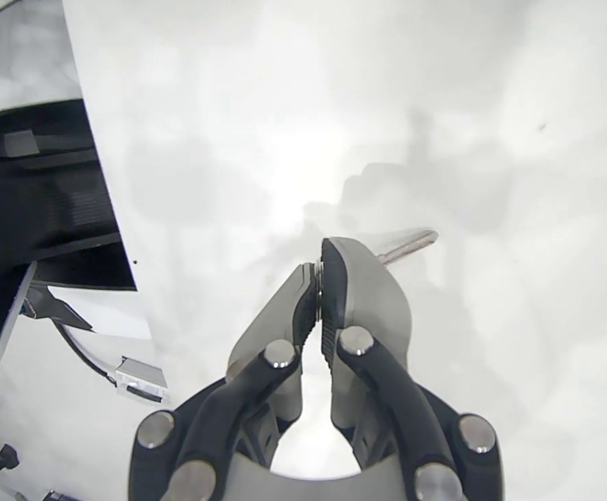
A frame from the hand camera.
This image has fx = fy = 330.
the surface at (548,45)–the key @ (409,244) distance (m): 0.088
camera-to-key @ (409,244) distance (m): 0.144
direct distance the surface at (373,215)–the surface at (479,493) (m): 0.108
depth at the surface at (123,145) (m): 0.161
depth reading for the surface at (548,45) (m): 0.103
